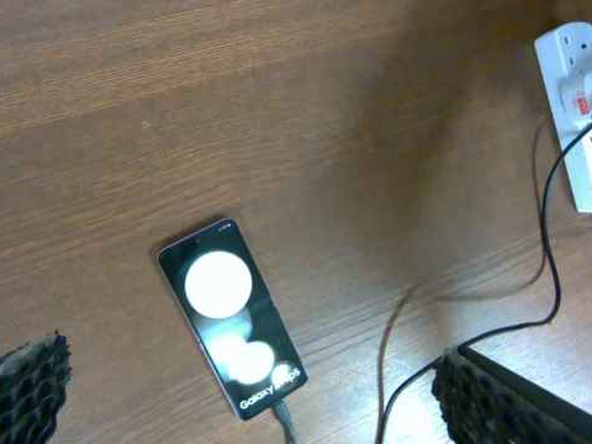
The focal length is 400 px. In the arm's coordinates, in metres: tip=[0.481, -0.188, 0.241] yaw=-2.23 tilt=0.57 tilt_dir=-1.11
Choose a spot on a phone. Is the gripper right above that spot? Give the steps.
Phone: at (206, 263)
Where the gripper would land: (179, 279)
Offset right in the image ≈ 0.022 m
Offset up in the image ≈ 0.013 m
Image right, in the arm's axes = (cos(yaw), sin(yaw)) = (cos(-2.23), sin(-2.23)) = (-0.612, -0.790)
Image up, in the arm's axes = (-sin(yaw), cos(yaw)) = (0.790, -0.612)
Move = offset right * image right + offset up * image up = 0.022 * (-0.612, -0.790) + 0.013 * (0.790, -0.612) = (-0.003, -0.025) m
Target = tip + move = (0.481, -0.188) + (-0.003, -0.025) = (0.478, -0.213) m
Length of the move = sqrt((-0.003)^2 + (-0.025)^2) = 0.025 m
Lined up (within 0.02 m)? 0.025 >= 0.02, so no
